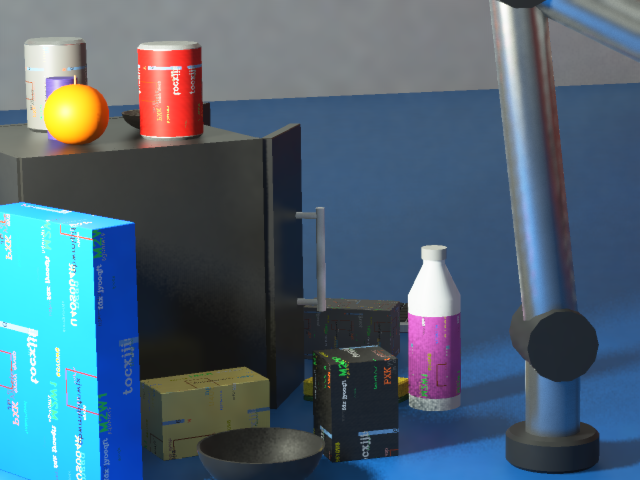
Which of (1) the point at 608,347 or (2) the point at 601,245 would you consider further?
(2) the point at 601,245

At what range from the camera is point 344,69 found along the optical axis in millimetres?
5725

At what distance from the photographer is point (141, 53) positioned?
2269mm

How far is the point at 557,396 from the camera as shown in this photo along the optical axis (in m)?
2.08

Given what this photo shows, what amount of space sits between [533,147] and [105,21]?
361.6cm

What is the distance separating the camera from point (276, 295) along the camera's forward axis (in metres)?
2.33

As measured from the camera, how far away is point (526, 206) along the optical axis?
80.67 inches

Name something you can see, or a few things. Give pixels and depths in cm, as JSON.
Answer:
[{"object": "box", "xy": [352, 325], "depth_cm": 257.0}]

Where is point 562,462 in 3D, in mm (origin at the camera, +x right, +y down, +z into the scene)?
(256, 235, 2076)

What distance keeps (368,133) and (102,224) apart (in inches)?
115.56

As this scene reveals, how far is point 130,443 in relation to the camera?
2015mm

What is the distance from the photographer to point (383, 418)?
7.025 feet

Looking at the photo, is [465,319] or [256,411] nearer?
[256,411]

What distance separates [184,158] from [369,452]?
1.303 ft

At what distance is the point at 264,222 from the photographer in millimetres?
2304

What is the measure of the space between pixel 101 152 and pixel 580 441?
2.017 feet

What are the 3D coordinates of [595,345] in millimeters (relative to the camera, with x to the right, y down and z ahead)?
(290, 111, 2067)

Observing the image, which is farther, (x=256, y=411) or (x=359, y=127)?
(x=359, y=127)
